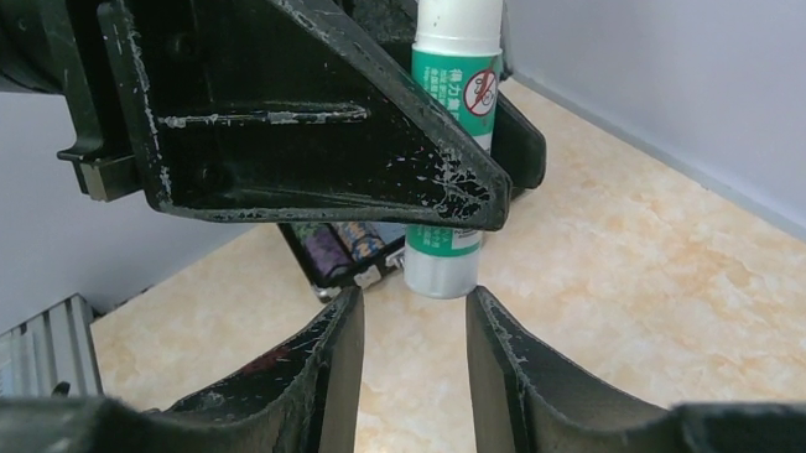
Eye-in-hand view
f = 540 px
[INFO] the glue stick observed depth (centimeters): 10.9
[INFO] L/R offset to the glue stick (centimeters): right: 1.0
